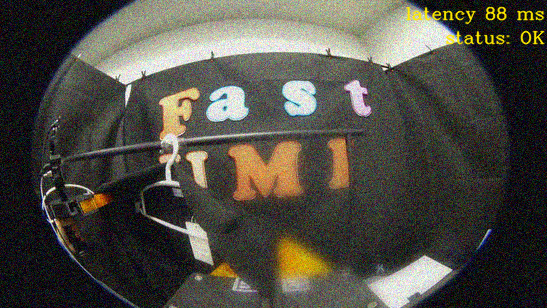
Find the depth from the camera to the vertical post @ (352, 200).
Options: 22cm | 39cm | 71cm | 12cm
39cm

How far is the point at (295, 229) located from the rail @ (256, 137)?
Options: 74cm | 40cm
74cm

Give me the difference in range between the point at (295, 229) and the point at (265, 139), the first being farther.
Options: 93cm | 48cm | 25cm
48cm

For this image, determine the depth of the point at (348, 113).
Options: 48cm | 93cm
93cm

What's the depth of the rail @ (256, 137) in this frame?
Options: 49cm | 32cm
32cm

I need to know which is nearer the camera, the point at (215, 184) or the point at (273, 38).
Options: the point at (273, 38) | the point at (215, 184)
the point at (215, 184)

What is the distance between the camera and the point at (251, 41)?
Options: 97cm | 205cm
97cm

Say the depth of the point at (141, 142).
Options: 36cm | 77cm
77cm

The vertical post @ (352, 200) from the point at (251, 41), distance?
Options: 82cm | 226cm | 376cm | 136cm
136cm

